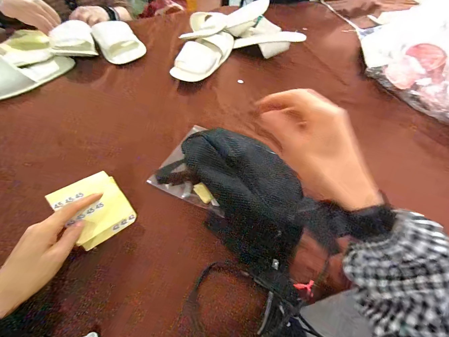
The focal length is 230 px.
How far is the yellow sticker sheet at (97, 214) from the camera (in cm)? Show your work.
Endpoints: (73, 183), (108, 238)
Physical size ≈ 10.1 cm
Size in the image = √((108 - 73)² + (238 - 183)²) = 65 px
Distance = focal length × physical size / size in the image = 230 × 10.1 / 65 = 35.7 cm
